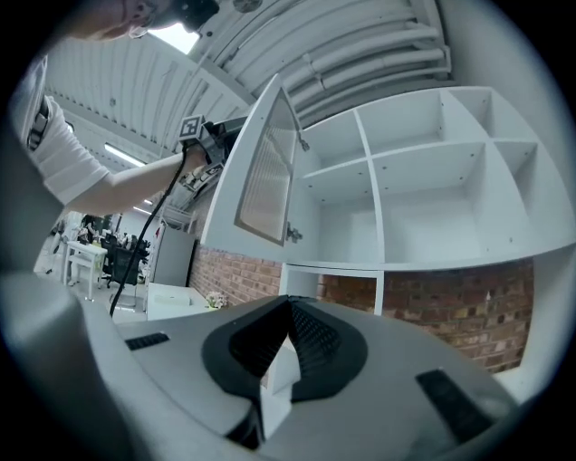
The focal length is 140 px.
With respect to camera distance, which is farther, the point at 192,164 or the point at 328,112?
the point at 328,112

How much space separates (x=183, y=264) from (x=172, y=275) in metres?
0.257

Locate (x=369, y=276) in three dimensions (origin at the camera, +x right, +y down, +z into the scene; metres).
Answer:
(0.191, 0.109, 0.283)

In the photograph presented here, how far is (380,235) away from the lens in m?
0.282

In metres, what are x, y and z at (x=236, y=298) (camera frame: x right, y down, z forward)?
(-0.420, 0.560, 1.021)

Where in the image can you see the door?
[264,176]

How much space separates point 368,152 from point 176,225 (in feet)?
13.274

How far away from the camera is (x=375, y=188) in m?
0.313

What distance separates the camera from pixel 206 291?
4.556 ft

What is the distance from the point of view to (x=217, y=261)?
1381 mm

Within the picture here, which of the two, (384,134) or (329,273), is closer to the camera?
(329,273)

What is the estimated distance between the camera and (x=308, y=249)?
546mm

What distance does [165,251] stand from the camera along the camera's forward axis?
166.4cm

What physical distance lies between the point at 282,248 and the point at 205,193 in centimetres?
296.8

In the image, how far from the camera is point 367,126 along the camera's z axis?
1.614ft

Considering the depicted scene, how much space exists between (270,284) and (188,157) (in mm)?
801

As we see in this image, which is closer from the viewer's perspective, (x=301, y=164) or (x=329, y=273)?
(x=329, y=273)

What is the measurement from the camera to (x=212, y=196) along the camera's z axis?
2.203 metres
